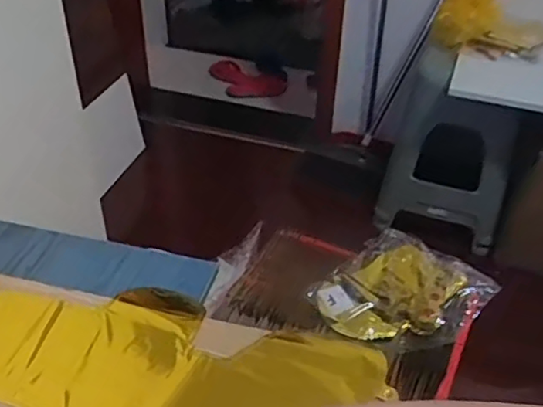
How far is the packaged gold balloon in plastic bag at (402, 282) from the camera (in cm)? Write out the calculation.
Edge pixels: (306, 296), (499, 287)
Actual size ≈ 29.7 cm
Size in pixels = sqrt((499 - 306)^2 + (296 - 287)^2) = 193 px
Focal length ≈ 610 px
Depth = focal length * actual size / size in pixels = 610 * 29.7 / 193 = 93.9 cm
